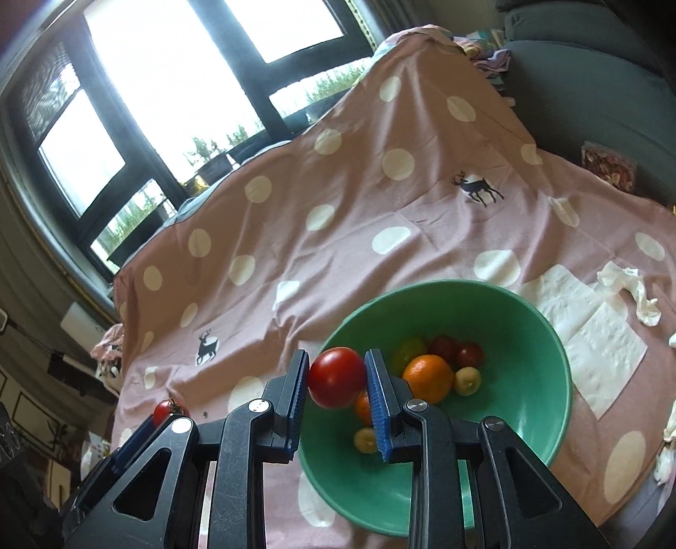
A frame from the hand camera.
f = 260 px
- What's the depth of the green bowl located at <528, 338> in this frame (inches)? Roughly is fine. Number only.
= 6
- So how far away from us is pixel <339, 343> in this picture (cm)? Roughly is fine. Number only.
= 23
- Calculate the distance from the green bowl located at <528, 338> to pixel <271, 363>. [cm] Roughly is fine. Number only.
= 31
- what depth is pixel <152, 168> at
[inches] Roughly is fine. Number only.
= 35
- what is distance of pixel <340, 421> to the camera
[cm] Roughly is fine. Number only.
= 21
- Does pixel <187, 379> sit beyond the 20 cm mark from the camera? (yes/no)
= yes
